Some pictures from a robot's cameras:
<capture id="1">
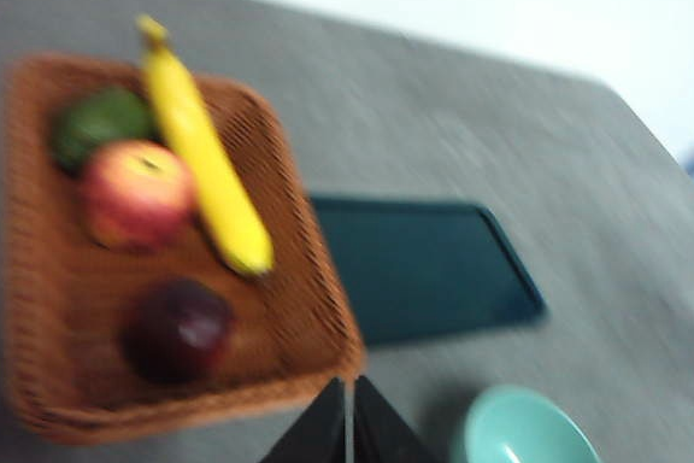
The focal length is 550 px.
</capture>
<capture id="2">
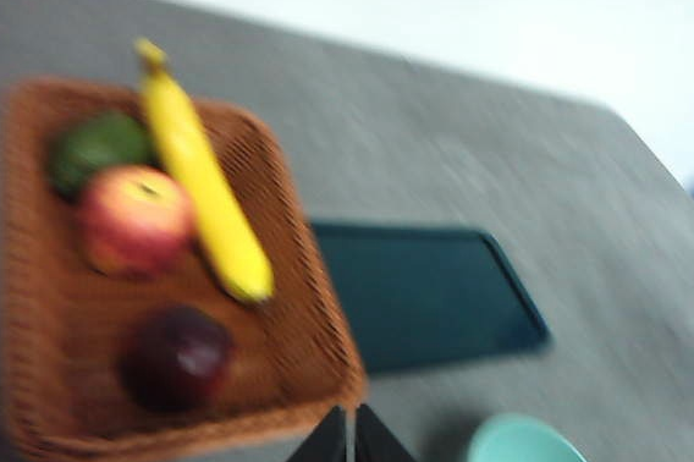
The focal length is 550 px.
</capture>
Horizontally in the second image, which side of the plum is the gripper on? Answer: right
